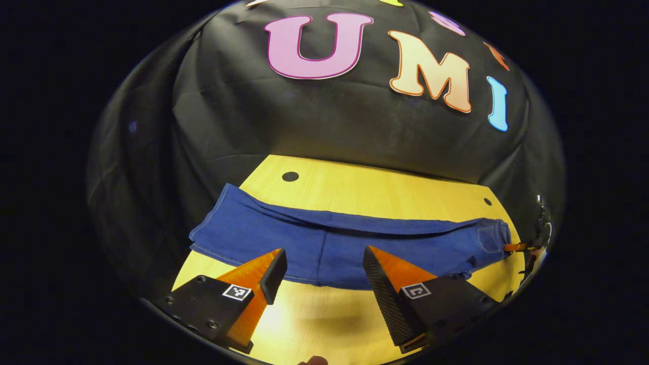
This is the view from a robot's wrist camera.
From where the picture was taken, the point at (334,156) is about 58.1 centimetres away.
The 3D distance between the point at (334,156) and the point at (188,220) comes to 76.1 centimetres.
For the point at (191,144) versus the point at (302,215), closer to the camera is the point at (302,215).
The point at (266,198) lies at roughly 43.1 centimetres from the camera.
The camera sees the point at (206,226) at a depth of 30.9 centimetres.
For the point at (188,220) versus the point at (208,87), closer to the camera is the point at (208,87).
